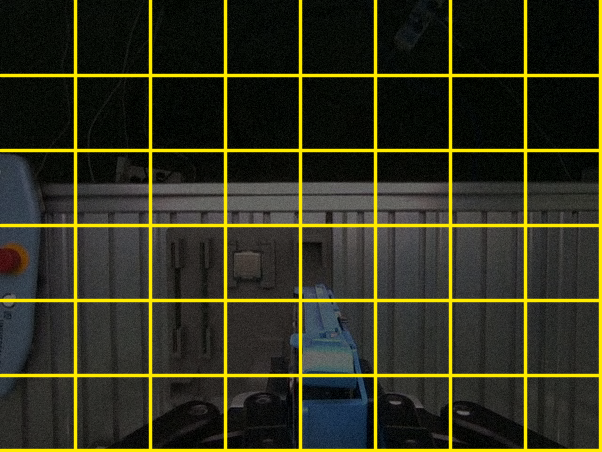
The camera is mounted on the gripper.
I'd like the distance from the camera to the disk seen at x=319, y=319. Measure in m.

I'd estimate 0.17 meters.

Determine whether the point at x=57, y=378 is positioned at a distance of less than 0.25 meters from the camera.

no

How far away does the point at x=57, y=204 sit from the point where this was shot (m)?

Depth: 0.47 meters.

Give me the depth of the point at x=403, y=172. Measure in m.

It's roughly 1.32 meters from the lens.

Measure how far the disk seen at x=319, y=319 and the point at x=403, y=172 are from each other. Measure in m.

Looks like 1.23 meters.

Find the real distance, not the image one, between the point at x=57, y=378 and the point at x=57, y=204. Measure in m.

About 0.23 meters, straight-line.

